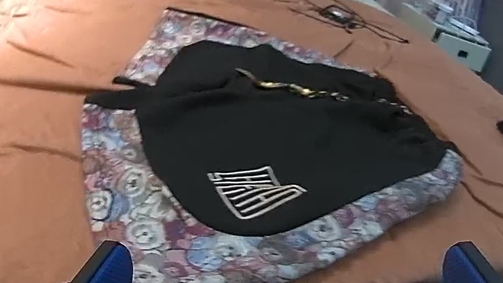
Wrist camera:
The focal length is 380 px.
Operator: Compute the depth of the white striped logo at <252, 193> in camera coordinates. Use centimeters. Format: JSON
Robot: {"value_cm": 37}
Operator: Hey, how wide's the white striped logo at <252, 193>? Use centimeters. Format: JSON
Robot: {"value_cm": 8}
